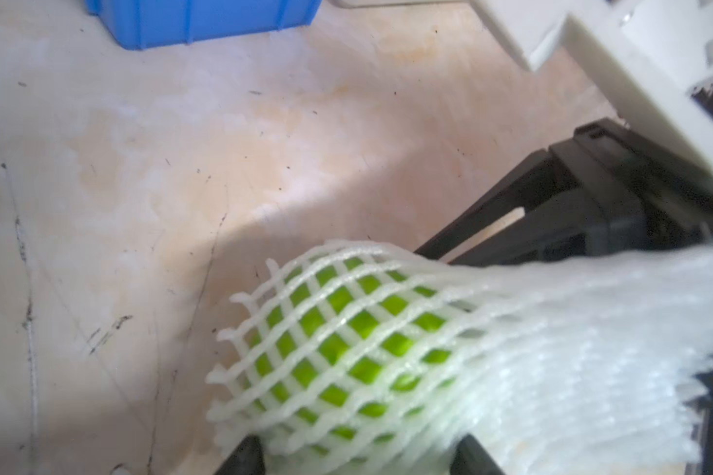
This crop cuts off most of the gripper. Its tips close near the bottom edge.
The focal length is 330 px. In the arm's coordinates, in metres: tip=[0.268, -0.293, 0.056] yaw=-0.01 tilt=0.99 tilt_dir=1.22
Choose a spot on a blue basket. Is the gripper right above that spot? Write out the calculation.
Blue basket: pixel (153, 12)
Going straight down, the gripper lands at: (355, 453)
Gap right in the picture ≈ -0.087 m
Gap up in the picture ≈ 0.157 m
Picture right, in the arm's axes = (cos(yaw), sin(yaw)) = (cos(-0.01), sin(-0.01)) = (1.000, -0.010)
Picture up, in the arm's axes = (-sin(yaw), cos(yaw)) = (0.010, 1.000)
Move = gap right × picture right + gap up × picture up = -0.087 × (1.000, -0.010) + 0.157 × (0.010, 1.000) = (-0.085, 0.158) m
New position = tip + move = (0.268, -0.293) + (-0.085, 0.158) = (0.183, -0.135) m
Distance to move = √((-0.085)² + 0.158²) = 0.179 m
Lined up (within 0.02 m)? 0.179 ≥ 0.02, so no
